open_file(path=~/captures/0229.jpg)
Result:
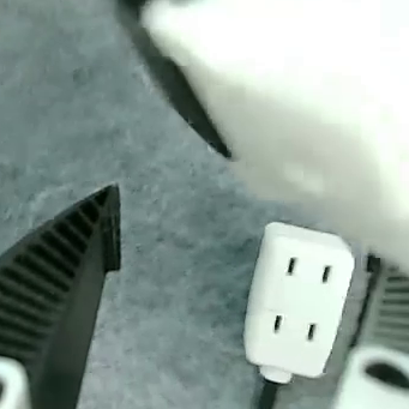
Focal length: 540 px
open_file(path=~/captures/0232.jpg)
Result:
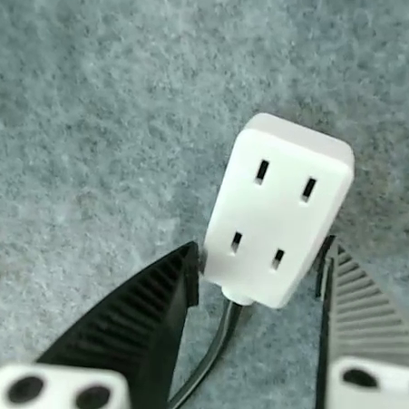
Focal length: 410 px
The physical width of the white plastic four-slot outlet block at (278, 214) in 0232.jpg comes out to 3.0 centimeters.
